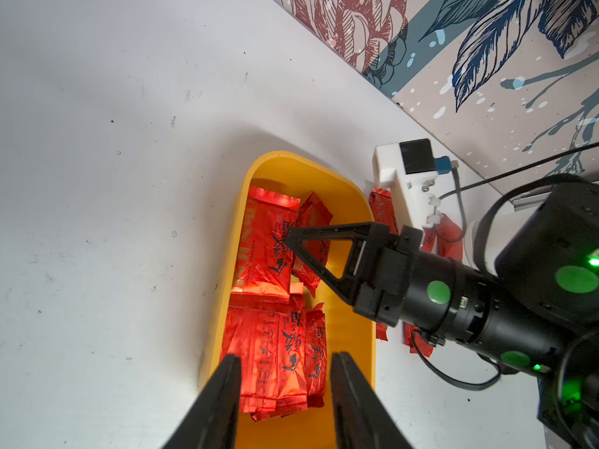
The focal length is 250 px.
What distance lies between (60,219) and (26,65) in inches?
4.91

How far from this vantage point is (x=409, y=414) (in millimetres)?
359

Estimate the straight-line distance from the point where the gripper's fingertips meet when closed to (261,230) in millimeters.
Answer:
148

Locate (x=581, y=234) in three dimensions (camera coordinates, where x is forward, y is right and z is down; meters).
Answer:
(0.138, 0.146, 0.005)

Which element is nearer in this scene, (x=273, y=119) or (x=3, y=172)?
(x=3, y=172)

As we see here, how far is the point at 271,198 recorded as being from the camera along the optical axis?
25.2 cm

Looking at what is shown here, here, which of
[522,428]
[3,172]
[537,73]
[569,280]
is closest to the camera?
[569,280]

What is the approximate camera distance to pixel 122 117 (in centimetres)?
22.7

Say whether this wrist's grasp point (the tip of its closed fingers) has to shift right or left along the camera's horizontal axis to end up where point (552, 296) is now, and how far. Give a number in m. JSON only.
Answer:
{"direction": "right", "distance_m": 0.151}

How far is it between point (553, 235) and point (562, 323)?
6.1 cm

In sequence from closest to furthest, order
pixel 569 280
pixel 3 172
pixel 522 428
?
pixel 569 280
pixel 3 172
pixel 522 428

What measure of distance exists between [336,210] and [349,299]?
0.137 m

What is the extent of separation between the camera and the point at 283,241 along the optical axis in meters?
0.242

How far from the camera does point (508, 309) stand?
0.178m

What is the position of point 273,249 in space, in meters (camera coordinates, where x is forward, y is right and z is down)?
(0.236, -0.025, 0.022)

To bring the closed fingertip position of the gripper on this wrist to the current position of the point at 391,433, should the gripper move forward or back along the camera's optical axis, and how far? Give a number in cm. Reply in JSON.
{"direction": "back", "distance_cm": 3.4}

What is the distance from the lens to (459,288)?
18.6cm

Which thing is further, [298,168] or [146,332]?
[298,168]

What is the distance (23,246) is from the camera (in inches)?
6.89

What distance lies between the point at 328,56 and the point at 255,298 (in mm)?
384

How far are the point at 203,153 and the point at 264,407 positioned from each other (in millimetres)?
232

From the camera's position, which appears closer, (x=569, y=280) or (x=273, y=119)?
(x=569, y=280)

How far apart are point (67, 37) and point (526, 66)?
2.238 ft

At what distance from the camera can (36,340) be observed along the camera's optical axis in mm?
170

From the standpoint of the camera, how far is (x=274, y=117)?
328 mm

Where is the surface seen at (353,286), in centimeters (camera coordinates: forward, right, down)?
(20.0, 4.1, 4.5)

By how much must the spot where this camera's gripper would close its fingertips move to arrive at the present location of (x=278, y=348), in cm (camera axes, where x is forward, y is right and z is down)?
(12.7, -1.5, 5.3)
